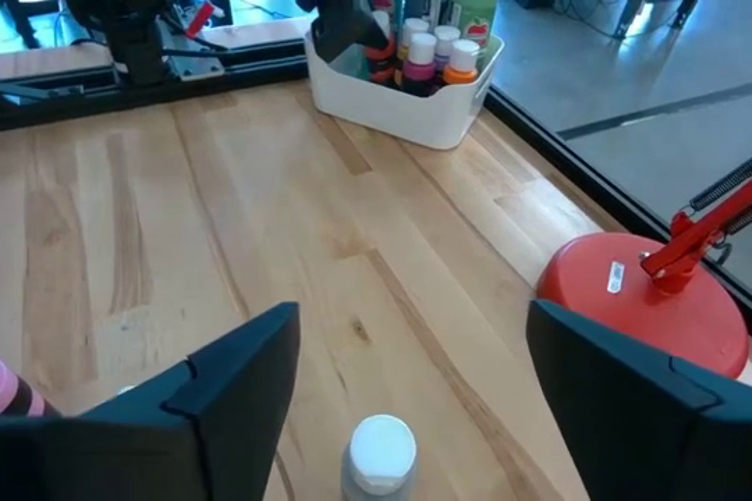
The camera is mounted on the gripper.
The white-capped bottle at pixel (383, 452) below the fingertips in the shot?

yes

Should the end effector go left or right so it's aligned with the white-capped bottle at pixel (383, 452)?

left

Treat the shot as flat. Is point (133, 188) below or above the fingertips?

above

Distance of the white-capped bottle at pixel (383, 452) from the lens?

7.1 in

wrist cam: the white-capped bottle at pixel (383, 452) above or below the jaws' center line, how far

down 3.3 in

